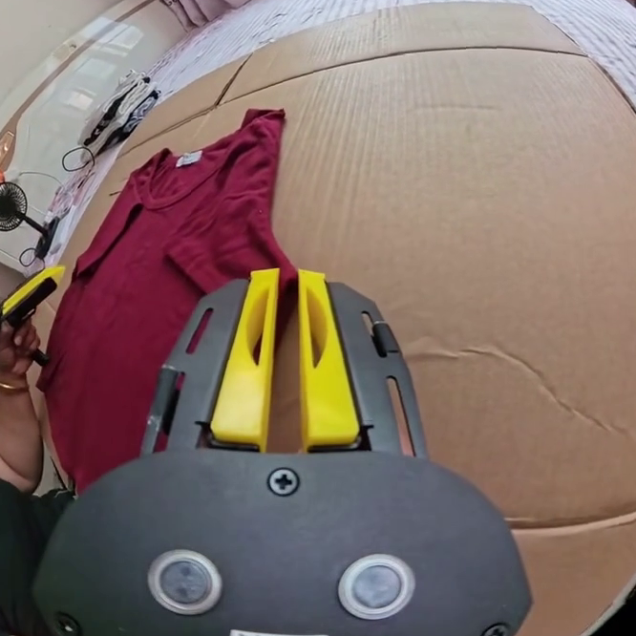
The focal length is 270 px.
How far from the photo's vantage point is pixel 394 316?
0.753 ft

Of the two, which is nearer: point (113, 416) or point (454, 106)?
point (454, 106)

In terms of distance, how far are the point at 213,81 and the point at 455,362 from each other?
3.219 ft

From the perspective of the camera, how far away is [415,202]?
0.813ft

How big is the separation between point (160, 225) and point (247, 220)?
0.223m

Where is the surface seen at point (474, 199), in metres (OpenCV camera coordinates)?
(0.159, -0.110, 0.225)

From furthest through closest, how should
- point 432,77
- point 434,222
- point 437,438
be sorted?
point 432,77 > point 434,222 > point 437,438

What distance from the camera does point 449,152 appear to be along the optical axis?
0.246 metres

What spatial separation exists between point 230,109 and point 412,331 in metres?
0.615

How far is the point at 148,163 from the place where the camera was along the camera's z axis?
527 millimetres

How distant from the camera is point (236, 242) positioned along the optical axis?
30.0cm

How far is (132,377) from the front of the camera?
1.051 ft

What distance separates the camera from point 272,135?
1.122 ft

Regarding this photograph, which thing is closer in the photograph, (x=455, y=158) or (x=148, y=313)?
(x=455, y=158)

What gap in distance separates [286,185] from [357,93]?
0.700 feet

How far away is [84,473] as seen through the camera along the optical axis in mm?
327

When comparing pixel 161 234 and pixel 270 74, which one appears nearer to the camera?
pixel 161 234

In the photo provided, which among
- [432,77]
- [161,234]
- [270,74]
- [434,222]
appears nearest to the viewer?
[434,222]

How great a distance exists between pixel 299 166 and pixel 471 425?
35.2cm

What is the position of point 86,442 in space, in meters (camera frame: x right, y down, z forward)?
(-0.396, 0.244, 0.336)

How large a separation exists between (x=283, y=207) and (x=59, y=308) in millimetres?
678

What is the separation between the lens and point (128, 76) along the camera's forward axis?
0.754 metres

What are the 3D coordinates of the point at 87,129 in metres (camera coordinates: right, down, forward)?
(-1.208, -0.958, 0.817)
